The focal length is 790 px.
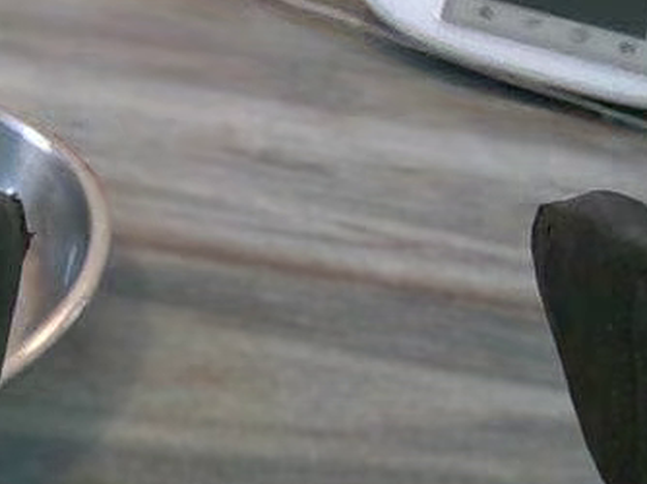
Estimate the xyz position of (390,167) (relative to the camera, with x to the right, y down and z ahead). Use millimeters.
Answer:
(25, -29, 313)

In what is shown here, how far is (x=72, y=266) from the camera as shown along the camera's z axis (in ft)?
0.643

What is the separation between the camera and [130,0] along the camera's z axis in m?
0.403

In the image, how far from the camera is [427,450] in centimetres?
19.6

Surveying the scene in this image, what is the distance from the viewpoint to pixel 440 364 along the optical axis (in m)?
0.222

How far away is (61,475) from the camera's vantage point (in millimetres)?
165

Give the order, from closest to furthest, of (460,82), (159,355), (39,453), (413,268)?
(39,453) → (159,355) → (413,268) → (460,82)

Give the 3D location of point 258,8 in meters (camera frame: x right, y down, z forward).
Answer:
(-0.037, -0.132, 0.435)

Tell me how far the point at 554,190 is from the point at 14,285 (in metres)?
0.270

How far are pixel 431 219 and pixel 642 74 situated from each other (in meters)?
0.191

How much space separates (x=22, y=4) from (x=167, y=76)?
9.5 cm

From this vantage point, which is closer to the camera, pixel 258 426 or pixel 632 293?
pixel 632 293

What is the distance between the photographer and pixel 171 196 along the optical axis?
0.848ft

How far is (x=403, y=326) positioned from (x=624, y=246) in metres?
0.150

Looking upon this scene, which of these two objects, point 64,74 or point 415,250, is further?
point 64,74

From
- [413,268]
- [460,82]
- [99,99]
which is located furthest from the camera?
[460,82]

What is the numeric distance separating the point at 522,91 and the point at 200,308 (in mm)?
255

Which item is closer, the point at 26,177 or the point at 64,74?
the point at 26,177

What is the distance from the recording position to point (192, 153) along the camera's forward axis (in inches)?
11.24

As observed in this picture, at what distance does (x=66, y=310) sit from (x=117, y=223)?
0.248 ft

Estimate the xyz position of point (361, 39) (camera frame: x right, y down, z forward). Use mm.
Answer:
(20, -110, 428)

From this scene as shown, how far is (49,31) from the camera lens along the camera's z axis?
0.349 m

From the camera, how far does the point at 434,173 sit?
317 mm
